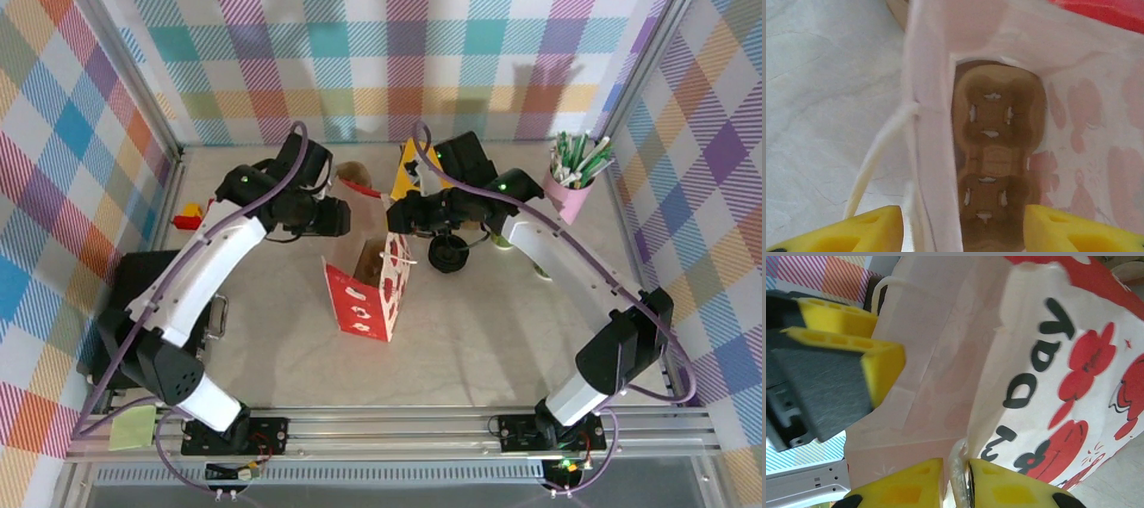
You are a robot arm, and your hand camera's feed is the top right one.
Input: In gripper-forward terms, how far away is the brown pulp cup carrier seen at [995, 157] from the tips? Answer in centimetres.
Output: 18.0 centimeters
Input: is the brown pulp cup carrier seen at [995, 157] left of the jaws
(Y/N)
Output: N
